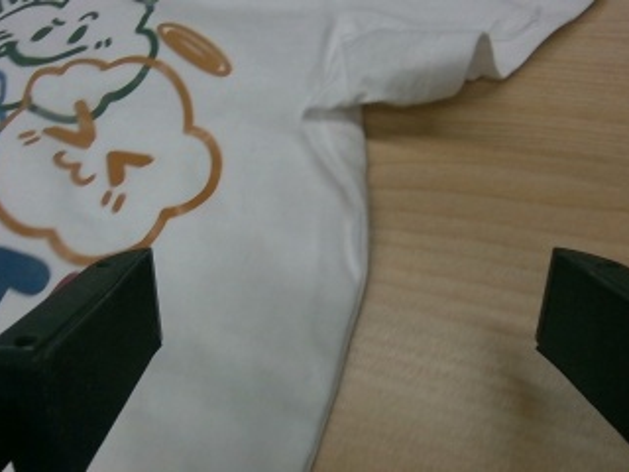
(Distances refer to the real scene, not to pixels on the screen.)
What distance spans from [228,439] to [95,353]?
0.190 feet

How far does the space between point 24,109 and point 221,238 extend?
119 millimetres

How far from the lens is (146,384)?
12.1 cm

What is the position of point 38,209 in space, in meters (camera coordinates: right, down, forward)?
(-0.102, -0.010, 0.157)

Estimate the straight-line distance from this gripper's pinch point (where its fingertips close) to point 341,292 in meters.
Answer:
0.02

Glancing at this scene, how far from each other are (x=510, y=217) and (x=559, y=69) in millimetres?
68

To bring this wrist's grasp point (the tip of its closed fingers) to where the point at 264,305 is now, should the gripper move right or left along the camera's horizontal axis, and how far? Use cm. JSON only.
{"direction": "left", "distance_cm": 2.3}

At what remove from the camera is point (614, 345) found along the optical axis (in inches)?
2.84

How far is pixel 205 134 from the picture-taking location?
164 mm

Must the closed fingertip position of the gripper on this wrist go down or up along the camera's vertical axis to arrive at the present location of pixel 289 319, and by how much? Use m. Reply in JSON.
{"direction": "down", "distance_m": 0.018}

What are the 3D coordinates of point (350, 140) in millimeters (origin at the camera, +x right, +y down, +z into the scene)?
(13, -34, 154)

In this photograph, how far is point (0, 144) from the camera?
175 mm

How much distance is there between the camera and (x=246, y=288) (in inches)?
5.19

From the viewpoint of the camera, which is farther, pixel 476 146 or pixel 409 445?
pixel 476 146

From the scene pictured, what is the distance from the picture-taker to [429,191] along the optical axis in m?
0.14

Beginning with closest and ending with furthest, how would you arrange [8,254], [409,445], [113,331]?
[113,331]
[409,445]
[8,254]

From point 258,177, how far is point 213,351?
6.1 centimetres

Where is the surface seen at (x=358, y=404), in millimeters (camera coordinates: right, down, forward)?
(12, 44, 113)

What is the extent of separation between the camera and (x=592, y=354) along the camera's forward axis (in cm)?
7.6

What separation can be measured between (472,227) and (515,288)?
0.02 meters

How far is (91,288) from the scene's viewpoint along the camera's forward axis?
73mm

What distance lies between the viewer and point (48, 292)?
5.49 inches

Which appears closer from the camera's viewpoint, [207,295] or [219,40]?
[207,295]

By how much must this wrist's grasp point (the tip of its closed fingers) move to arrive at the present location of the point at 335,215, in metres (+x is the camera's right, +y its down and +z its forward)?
(-0.001, -0.013, 0.028)

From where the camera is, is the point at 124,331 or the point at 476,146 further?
the point at 476,146

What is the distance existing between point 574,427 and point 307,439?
66mm

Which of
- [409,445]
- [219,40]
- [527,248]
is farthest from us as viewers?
[219,40]
